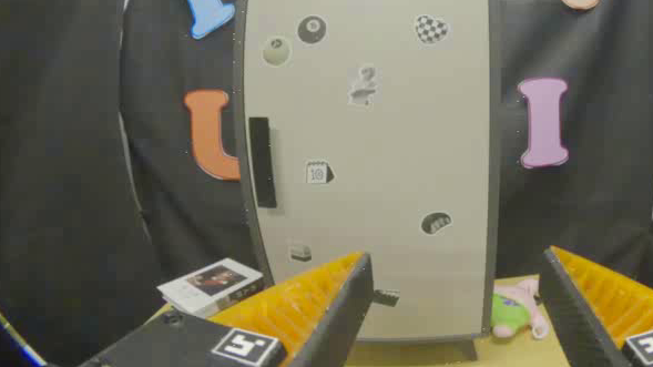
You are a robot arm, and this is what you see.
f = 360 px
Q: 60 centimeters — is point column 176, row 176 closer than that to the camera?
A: No.
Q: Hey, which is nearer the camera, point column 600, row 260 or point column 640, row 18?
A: point column 640, row 18
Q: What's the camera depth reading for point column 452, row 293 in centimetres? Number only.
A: 57.6
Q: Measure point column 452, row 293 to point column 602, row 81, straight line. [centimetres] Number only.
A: 93.2
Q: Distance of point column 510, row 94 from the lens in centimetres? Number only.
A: 94.9
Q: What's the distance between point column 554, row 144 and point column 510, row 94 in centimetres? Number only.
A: 23.9
